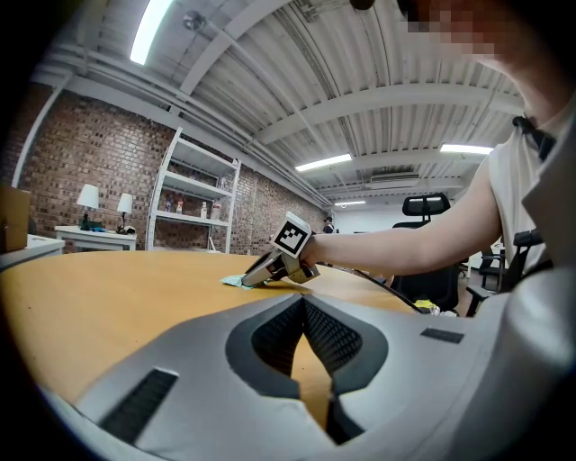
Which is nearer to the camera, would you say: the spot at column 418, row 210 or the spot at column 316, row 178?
The spot at column 418, row 210.
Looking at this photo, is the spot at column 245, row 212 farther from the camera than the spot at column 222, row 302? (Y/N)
Y.
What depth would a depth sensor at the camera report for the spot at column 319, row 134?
7.9 ft.
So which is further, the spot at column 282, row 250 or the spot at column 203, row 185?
The spot at column 203, row 185.
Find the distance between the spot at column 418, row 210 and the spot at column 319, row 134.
7.9 ft.
